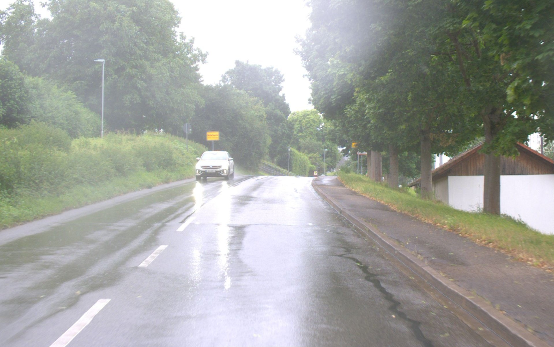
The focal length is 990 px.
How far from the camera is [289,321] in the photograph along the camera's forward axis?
921cm

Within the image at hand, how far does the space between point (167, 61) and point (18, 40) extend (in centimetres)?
1238

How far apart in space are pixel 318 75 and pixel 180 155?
333 inches

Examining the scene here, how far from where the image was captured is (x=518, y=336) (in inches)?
316

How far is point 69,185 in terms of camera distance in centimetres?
2738

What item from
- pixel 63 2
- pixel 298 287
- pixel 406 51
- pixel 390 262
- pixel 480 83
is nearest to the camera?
pixel 298 287

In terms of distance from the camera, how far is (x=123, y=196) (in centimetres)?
3264

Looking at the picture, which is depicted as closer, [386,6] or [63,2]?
[386,6]

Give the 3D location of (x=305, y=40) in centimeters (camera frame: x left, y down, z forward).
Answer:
(-167, -693, 5348)

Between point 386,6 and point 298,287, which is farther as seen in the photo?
point 386,6

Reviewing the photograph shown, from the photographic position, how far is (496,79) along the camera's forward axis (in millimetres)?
20924

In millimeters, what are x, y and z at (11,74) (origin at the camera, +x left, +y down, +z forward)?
(14079, -5065, 52766)

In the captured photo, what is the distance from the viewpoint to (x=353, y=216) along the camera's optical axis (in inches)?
965

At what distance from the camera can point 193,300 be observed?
10348mm

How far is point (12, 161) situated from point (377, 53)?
9.64m

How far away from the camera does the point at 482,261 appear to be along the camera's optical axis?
13.3 meters

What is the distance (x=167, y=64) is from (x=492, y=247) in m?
57.6

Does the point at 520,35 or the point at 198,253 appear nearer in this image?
the point at 520,35

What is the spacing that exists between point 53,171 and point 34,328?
742 inches

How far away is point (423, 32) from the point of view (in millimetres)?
25138

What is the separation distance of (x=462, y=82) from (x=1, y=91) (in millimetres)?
26112

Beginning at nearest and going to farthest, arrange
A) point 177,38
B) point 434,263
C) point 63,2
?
1. point 434,263
2. point 63,2
3. point 177,38

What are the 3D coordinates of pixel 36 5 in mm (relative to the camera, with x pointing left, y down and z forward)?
(18326, -12537, 75992)
